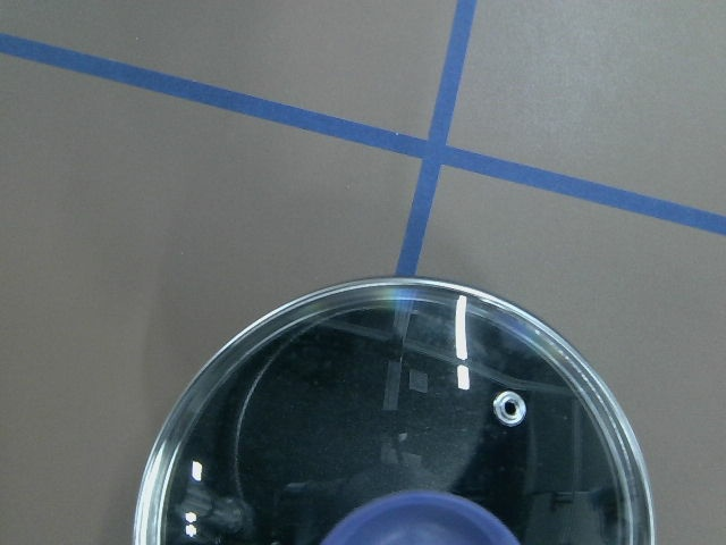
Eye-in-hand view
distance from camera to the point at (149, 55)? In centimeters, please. 27.0
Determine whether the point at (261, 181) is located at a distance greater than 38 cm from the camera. No.
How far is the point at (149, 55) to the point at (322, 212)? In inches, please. 4.7
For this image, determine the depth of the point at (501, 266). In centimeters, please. 27.3
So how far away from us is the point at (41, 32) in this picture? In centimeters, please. 26.8
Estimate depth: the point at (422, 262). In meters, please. 0.272
